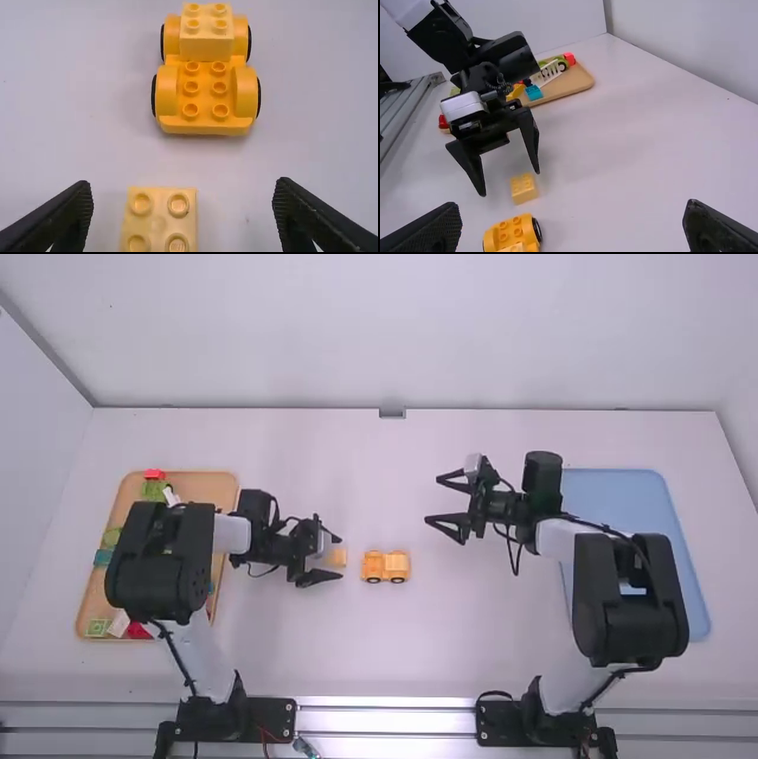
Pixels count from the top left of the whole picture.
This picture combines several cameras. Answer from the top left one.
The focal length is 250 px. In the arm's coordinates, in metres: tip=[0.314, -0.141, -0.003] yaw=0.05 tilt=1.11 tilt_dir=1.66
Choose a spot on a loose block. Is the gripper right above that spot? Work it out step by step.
Loose block: at (159, 224)
Spot straight below the gripper: (186, 203)
Error right in the image ≈ -0.011 m
Error up in the image ≈ -0.008 m
Image right, in the arm's axes = (cos(yaw), sin(yaw)) = (cos(0.05), sin(0.05)) = (0.999, 0.050)
Image up, in the arm's axes = (-sin(yaw), cos(yaw)) = (-0.050, 0.999)
Move = error right · image right + error up · image up = -0.011 · (0.999, 0.050) + (-0.008) · (-0.050, 0.999) = (-0.011, -0.009) m
Target = tip + move = (0.314, -0.141) + (-0.011, -0.009) = (0.303, -0.150) m
Length of the move = √((-0.011)² + (-0.009)²) = 0.014 m
Lined up (within 0.02 m)? 0.014 < 0.02, so yes
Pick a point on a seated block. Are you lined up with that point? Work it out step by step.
Seated block: at (206, 44)
Spot straight below the gripper: (186, 203)
Error right in the image ≈ 0.014 m
Error up in the image ≈ 0.086 m
Image right, in the arm's axes = (cos(yaw), sin(yaw)) = (cos(0.05), sin(0.05)) = (0.999, 0.050)
Image up, in the arm's axes = (-sin(yaw), cos(yaw)) = (-0.050, 0.999)
Move = error right · image right + error up · image up = 0.014 · (0.999, 0.050) + 0.086 · (-0.050, 0.999) = (0.010, 0.087) m
Target = tip + move = (0.314, -0.141) + (0.010, 0.087) = (0.324, -0.054) m
Length of the move = √(0.010² + 0.087²) = 0.088 m
Lined up (within 0.02 m)? 0.088 ≥ 0.02, so no
